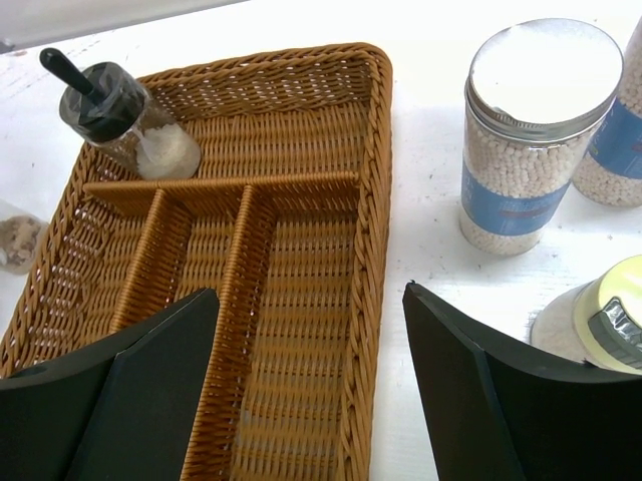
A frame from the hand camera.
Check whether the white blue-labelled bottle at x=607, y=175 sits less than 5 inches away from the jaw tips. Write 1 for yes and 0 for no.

0

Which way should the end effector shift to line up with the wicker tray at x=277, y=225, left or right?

left

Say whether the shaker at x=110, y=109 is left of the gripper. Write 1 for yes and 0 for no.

1

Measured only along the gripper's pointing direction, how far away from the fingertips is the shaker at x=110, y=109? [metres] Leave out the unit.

0.191

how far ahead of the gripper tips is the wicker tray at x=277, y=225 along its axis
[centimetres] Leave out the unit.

15.0

